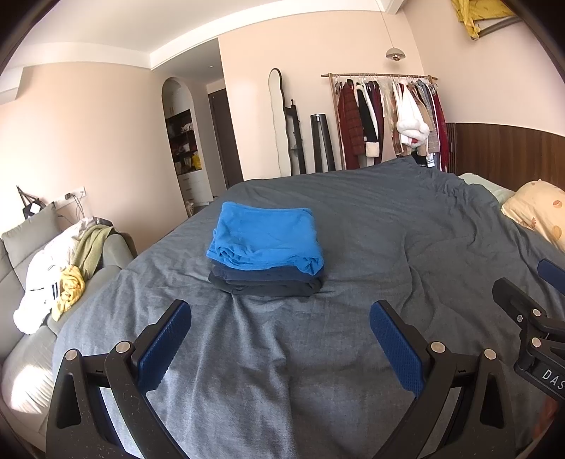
The surface at (x=169, y=268) lies at roughly 64.6 centimetres from the camera.
The distance from the surface at (x=167, y=278) to the surface at (x=253, y=130) is 188.9 centimetres.
The distance from the camera to the surface at (x=167, y=278) is 59.1 centimetres.
From the surface at (x=169, y=268) to the surface at (x=205, y=350) it is 41.7 centimetres.
The distance from the surface at (x=377, y=393) to the surface at (x=196, y=408) is 24.1 centimetres.
Of the two, the surface at (x=191, y=344) and the surface at (x=253, y=130), the farther is the surface at (x=253, y=130).
Looking at the surface at (x=205, y=350) and the surface at (x=196, y=408), the camera sits closer to the surface at (x=196, y=408).
In camera coordinates, the surface at (x=377, y=393) has a depth of 20.6 centimetres.
